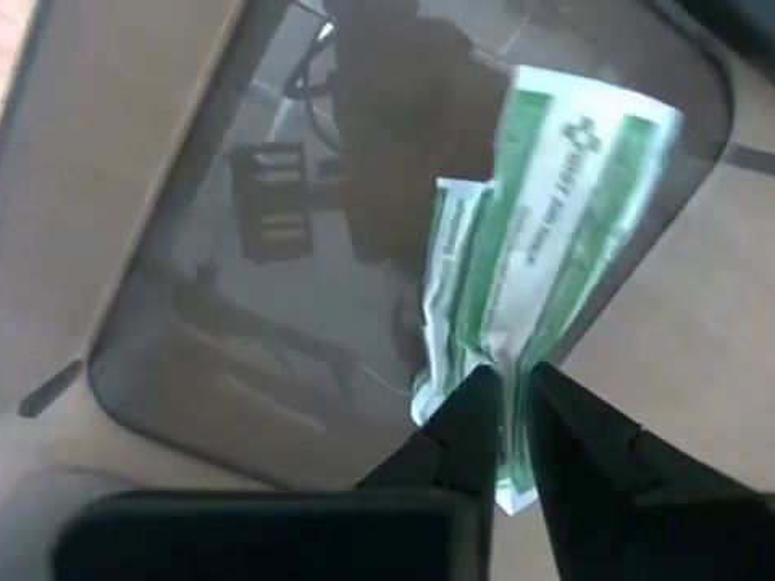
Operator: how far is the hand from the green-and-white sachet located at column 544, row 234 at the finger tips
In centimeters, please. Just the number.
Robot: 3.3
